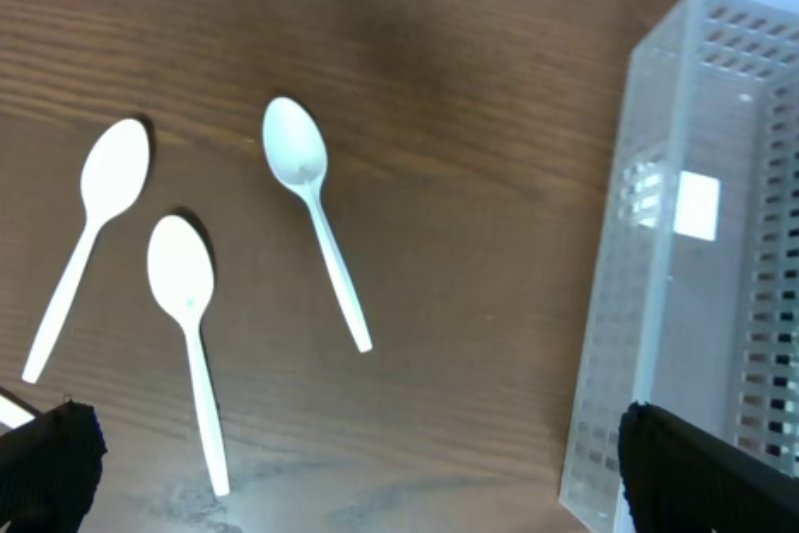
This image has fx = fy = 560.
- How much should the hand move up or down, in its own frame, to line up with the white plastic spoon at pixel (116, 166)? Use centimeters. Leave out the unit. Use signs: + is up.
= -3.9
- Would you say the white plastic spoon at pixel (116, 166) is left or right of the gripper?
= left
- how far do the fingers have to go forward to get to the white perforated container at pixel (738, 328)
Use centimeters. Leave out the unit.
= 24.1
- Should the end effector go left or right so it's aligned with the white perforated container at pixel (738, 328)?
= right
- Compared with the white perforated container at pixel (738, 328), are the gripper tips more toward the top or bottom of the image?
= bottom
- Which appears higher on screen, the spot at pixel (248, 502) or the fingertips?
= the fingertips
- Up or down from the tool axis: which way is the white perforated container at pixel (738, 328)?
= down
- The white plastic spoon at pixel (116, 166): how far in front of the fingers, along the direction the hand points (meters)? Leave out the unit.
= 0.259
